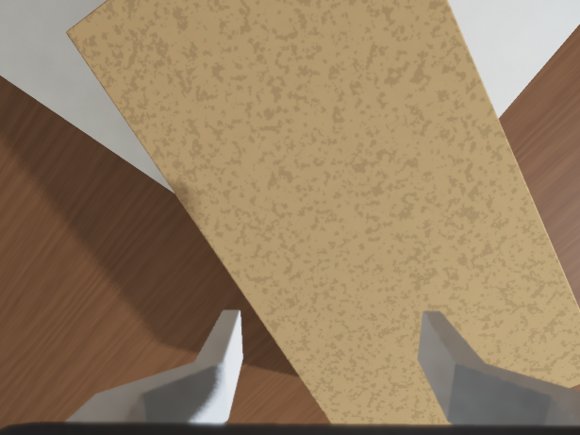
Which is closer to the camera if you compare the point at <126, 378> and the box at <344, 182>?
The box at <344, 182>
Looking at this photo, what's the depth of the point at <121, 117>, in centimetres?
18.8 cm
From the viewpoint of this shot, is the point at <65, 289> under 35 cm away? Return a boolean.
True
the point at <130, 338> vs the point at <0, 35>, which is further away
The point at <130, 338>
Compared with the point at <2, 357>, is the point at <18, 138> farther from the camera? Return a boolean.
False
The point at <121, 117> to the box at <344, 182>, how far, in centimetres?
13.0 cm
